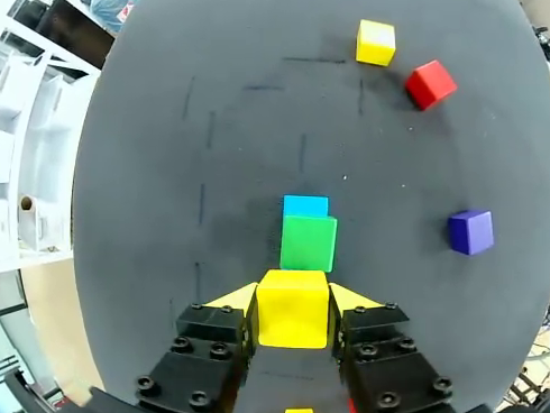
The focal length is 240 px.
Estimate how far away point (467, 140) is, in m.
0.176
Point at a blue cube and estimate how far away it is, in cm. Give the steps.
Location: (304, 207)
Endpoints: (283, 205), (328, 206)
Size in the image = sqrt((328 - 283)^2 + (206 - 205)^2) = 45 px
Actual size ≈ 3.0 cm
Distance = focal length * actual size / size in the image = 240 * 3.0 / 45 = 16.0 cm
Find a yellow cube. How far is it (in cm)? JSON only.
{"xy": [293, 308], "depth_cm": 9.7}
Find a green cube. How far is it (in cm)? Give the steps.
Location: (310, 242)
Endpoints: (282, 241), (334, 245)
Size in the image = sqrt((334 - 282)^2 + (245 - 241)^2) = 52 px
Actual size ≈ 2.9 cm
Distance = focal length * actual size / size in the image = 240 * 2.9 / 52 = 13.4 cm
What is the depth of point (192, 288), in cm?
19.6
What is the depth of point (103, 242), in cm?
20.7
